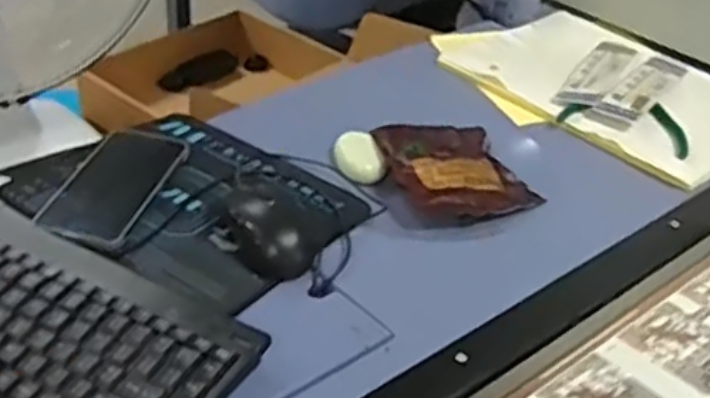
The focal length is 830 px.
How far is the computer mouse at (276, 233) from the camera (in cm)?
65.9
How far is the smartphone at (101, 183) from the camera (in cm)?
69.9
